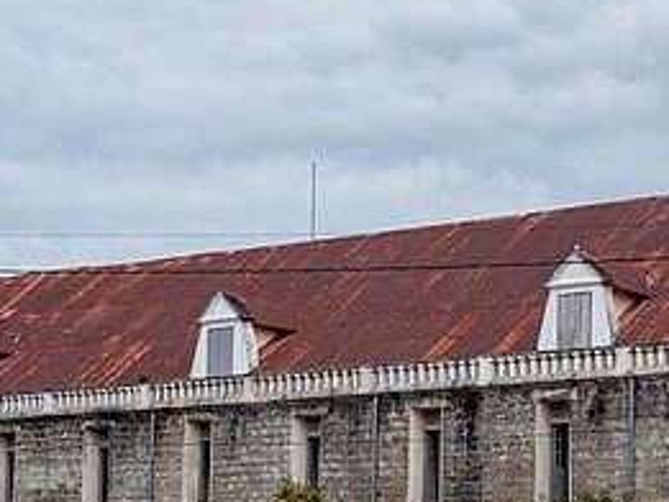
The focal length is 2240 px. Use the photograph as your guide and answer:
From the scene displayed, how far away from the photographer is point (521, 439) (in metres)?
34.6

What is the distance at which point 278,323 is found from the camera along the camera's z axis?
1574 inches

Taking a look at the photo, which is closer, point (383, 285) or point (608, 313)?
point (608, 313)

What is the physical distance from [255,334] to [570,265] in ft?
23.0

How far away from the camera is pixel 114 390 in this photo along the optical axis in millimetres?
40415

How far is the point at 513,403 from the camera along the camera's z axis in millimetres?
34839

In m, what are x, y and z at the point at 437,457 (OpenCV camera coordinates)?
(1.67, 3.35, 36.25)

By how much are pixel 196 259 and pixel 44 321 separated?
3432 millimetres

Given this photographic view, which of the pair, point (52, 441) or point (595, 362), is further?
point (52, 441)

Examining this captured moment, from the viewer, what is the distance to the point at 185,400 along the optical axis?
3941 centimetres

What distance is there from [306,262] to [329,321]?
3.48 metres

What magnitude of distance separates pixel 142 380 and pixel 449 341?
21.8 feet

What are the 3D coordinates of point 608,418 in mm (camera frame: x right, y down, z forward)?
(4152, 2539, 33678)

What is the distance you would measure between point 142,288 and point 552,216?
9722 millimetres

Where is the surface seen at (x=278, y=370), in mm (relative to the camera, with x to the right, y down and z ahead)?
(-977, 2068, 38836)

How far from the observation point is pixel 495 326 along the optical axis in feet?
120

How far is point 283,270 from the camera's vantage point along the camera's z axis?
43142 mm

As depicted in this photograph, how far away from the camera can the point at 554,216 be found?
40033mm

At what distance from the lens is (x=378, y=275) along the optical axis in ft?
136

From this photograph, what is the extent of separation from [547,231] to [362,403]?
5.14m
